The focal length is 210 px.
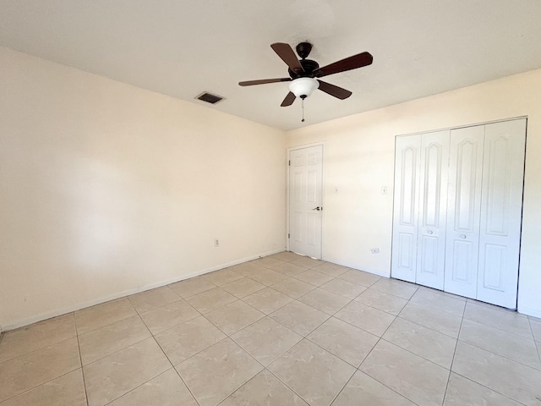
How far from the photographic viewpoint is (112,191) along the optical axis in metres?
2.54

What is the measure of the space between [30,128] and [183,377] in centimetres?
265

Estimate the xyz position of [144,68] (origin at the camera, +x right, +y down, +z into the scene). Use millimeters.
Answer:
(-1323, -1421, 2262)

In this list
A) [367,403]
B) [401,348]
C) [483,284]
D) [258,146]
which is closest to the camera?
[367,403]

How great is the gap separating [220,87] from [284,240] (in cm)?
319

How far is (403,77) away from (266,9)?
1.74 meters

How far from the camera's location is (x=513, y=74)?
2.31m

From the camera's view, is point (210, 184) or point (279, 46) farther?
point (210, 184)

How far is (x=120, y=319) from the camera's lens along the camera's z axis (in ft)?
7.25

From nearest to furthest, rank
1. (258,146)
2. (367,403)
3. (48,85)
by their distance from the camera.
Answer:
1. (367,403)
2. (48,85)
3. (258,146)

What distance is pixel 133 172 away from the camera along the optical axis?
268 centimetres

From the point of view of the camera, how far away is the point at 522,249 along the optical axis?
2314mm

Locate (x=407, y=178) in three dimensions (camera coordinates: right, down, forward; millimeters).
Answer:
(1960, -344, 3062)

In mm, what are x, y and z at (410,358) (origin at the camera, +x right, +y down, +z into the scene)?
(1107, 1228, 1699)

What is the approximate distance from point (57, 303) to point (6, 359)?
0.63 meters

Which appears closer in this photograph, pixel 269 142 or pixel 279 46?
pixel 279 46

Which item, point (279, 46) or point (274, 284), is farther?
point (274, 284)

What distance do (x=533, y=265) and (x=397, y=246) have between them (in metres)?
1.28

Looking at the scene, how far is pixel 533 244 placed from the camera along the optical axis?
2.26m

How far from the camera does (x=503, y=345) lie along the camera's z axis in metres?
1.85

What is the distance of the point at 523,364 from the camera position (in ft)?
5.37

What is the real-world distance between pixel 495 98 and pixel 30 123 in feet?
16.0

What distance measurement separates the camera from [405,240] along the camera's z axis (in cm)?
312
